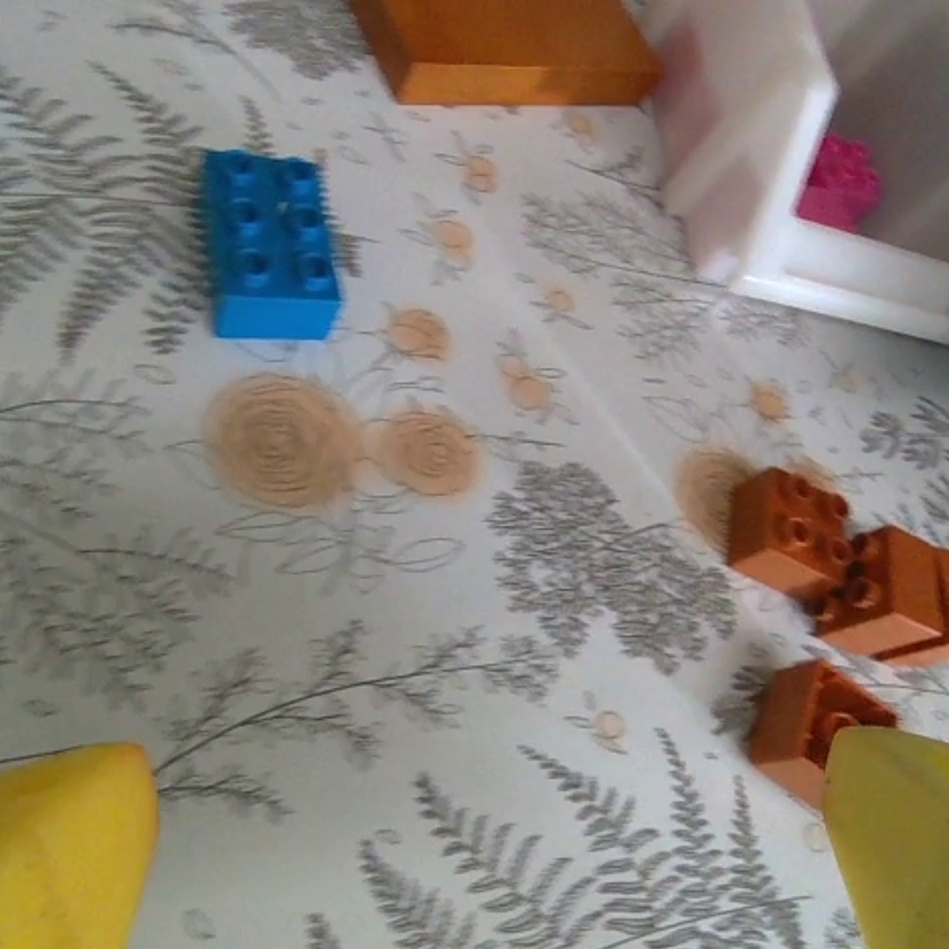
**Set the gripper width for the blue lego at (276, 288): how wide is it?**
About 1.3 in across.

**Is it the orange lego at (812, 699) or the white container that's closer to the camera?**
Closer: the orange lego

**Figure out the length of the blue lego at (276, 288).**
I'd put the blue lego at (276, 288) at 2.0 in.

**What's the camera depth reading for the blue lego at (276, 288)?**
Roughly 8.0 in.

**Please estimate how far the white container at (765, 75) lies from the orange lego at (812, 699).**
roughly 8.0 in

